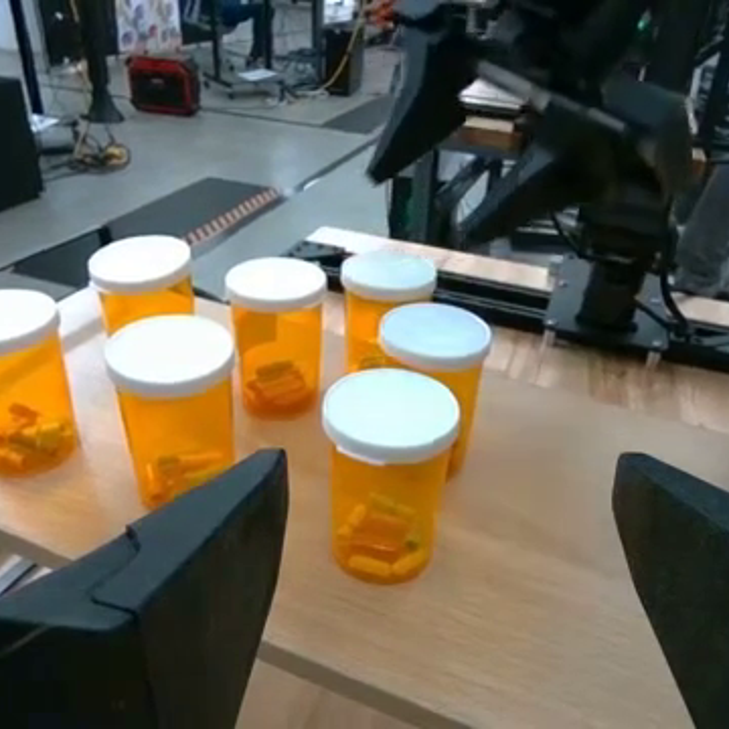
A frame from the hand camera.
The TCP must translate sideways to align with the white cap at column 389, row 412, by 0.015 meters left.
Looking down the gripper's axis, the fingertips are behind the white cap at column 389, row 412 by 0.098 meters.
